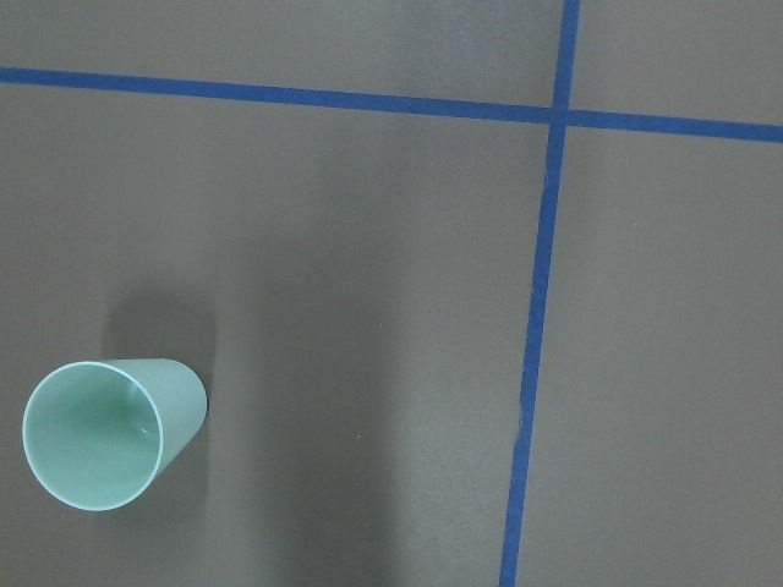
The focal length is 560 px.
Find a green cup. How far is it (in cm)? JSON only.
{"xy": [107, 422], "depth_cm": 35.3}
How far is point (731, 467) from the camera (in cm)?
34.7
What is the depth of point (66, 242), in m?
0.375
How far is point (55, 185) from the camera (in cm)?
37.4
